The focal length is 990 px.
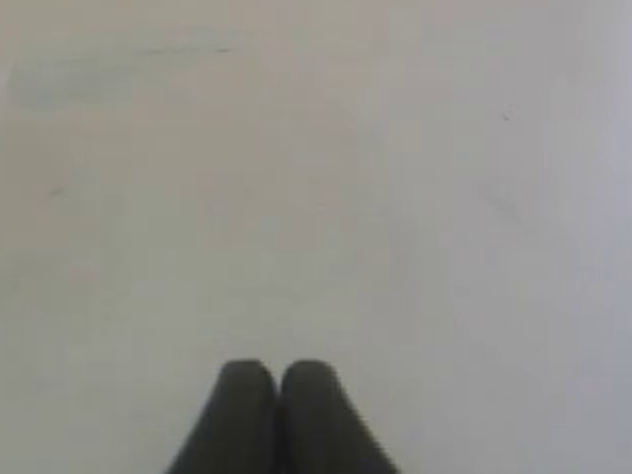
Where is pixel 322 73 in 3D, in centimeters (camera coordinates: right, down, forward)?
(0.3, -7.7, 46.2)

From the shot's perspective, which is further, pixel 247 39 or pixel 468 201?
pixel 247 39

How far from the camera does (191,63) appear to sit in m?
0.473

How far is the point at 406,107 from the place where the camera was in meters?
0.439

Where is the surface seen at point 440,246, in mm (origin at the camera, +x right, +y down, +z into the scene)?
(46, 3, 369)

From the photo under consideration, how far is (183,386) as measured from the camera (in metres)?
0.321

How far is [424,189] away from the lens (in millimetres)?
395

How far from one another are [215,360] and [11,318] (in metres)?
0.077

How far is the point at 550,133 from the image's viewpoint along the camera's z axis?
0.423 metres

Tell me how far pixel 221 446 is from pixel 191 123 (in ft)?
1.138

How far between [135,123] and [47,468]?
181mm

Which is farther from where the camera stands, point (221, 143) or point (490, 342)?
point (221, 143)

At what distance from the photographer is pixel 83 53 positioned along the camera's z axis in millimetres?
482

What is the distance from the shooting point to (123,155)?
0.416 metres

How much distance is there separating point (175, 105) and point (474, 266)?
16.2 centimetres

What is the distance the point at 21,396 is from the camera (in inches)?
12.54

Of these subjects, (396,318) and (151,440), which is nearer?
(151,440)

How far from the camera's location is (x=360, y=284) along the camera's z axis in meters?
0.355

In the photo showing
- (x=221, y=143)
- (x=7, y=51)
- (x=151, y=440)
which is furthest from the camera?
(x=7, y=51)

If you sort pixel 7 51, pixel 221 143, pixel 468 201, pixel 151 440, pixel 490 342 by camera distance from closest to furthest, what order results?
1. pixel 151 440
2. pixel 490 342
3. pixel 468 201
4. pixel 221 143
5. pixel 7 51

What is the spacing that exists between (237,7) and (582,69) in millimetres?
178

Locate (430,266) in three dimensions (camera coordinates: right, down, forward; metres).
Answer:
(0.041, 0.010, 0.362)

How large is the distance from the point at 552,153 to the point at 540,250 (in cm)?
6.1
